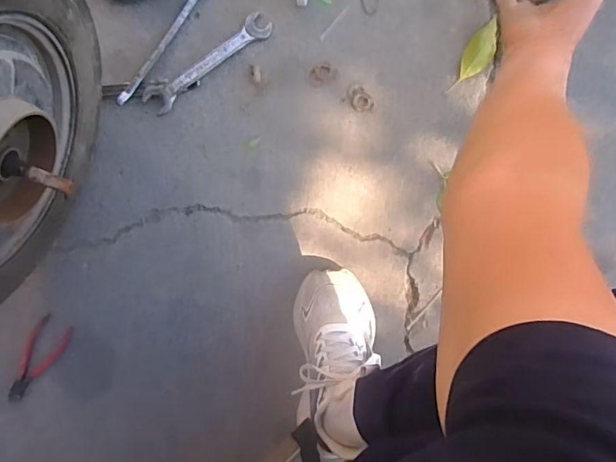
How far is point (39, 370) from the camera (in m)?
0.702
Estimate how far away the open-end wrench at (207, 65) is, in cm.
62.2
